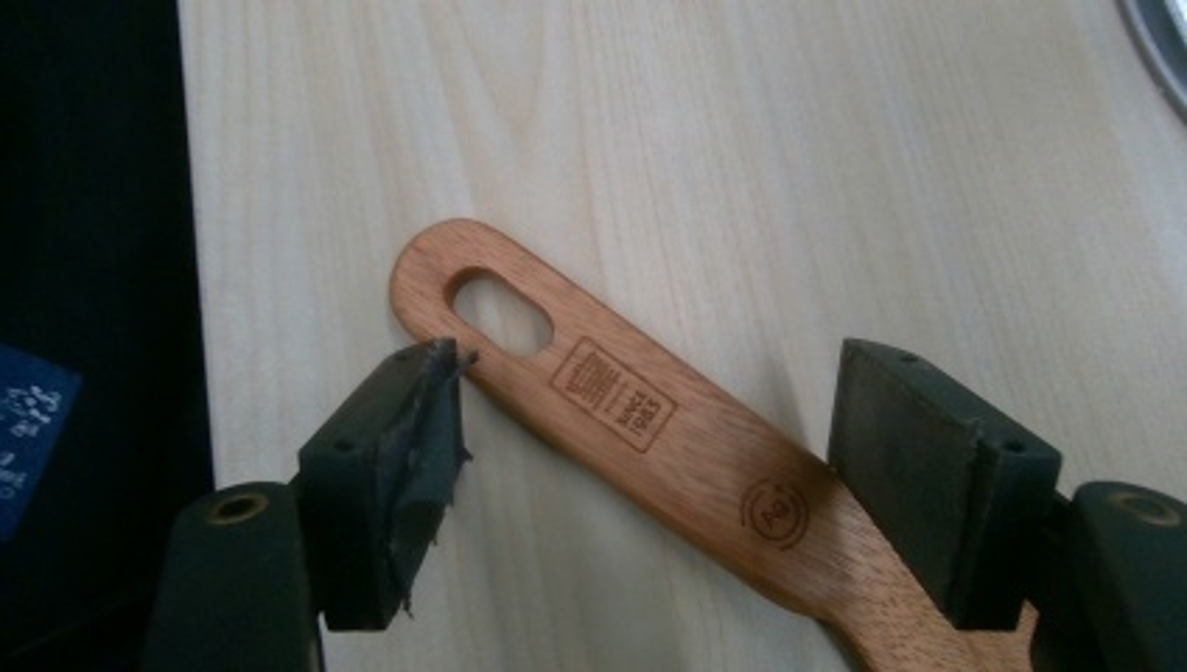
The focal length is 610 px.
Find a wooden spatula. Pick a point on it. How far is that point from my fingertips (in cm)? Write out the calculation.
Where the fingertips would meet: pixel (640, 371), depth ≈ 11.2 cm
Wooden spatula: pixel (617, 401), depth ≈ 10.5 cm
Ahead = object depth - fingertip depth = 10.5 - 11.2 = -0.7 cm
Right of the fingertips ≈ -0.5 cm
Down from the fingertips ≈ 0.5 cm
Total distance = √(ahead² + right² + down²) = √((-0.7)² + (-0.5)² + 0.5²) = 1.0 cm
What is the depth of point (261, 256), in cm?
11.1
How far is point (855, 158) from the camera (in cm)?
12.7
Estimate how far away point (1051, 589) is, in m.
0.063
